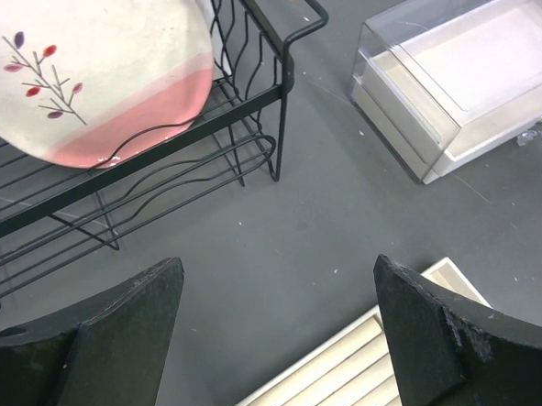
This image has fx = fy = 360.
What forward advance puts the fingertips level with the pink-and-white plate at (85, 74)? 21.8cm
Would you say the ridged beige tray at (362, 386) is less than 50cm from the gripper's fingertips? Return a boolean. true
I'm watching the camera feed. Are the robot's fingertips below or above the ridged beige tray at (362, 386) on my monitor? above
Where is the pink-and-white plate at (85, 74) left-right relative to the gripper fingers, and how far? left by 17.0cm
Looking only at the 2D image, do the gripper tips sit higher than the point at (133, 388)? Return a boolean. true
